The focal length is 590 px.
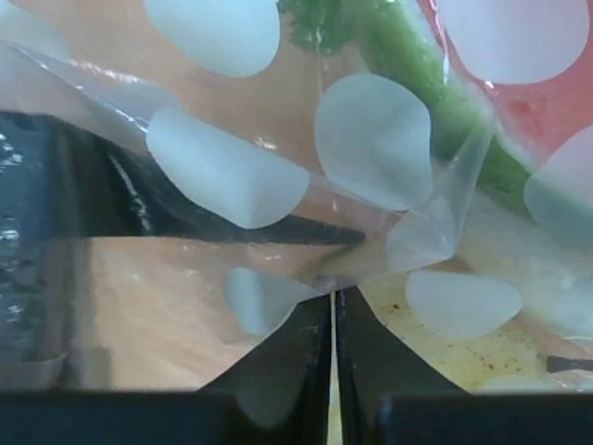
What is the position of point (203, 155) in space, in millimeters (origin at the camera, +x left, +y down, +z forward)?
(19, -14, 121)

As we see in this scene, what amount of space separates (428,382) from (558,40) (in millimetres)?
69

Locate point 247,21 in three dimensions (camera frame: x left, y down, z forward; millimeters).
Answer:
(9, -38, 111)

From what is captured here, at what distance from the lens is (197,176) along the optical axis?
12.3 cm

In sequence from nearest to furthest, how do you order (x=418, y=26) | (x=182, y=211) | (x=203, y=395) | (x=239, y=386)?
(x=203, y=395) < (x=239, y=386) < (x=418, y=26) < (x=182, y=211)

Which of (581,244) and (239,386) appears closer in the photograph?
(239,386)

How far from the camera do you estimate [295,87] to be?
0.379ft

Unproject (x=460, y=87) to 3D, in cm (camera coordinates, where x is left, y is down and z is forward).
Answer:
(-3.1, -2.6, 10.8)

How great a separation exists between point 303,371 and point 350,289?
1.86 inches

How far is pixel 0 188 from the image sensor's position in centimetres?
10.5

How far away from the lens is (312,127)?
0.118m

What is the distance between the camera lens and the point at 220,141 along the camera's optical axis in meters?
0.119

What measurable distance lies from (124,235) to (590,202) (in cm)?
9.7

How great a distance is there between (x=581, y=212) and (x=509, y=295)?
27mm

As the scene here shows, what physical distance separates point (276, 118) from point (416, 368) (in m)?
0.058

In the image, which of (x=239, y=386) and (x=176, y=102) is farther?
(x=176, y=102)

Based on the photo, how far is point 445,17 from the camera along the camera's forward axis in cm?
10.4

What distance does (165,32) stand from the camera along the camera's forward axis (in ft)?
0.380

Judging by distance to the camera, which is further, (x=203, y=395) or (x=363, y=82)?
(x=363, y=82)

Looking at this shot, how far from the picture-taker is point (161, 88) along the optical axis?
0.399ft

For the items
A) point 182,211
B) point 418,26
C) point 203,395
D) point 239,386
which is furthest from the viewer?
point 182,211

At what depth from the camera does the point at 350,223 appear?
0.127 m

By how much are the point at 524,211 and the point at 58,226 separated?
0.091m
